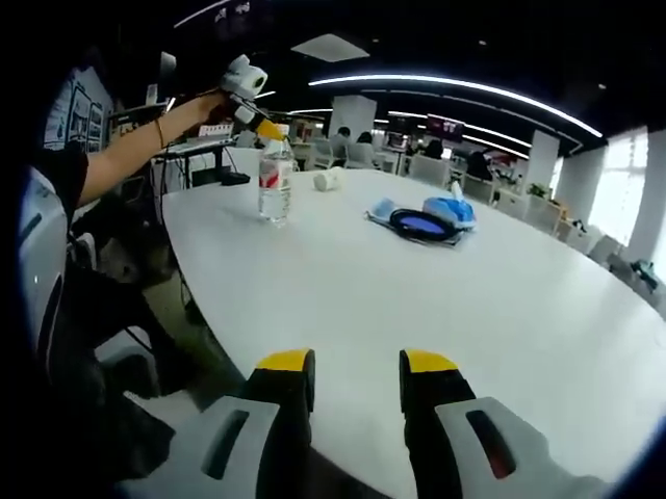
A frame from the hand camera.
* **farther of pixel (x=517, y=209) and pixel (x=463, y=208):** pixel (x=517, y=209)
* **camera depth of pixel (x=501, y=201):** 2.551 m
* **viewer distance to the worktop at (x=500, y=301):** 0.270 m
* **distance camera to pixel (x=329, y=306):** 0.228 m
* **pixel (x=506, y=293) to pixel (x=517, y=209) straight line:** 3.029 m
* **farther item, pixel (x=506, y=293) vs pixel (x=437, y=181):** pixel (x=437, y=181)
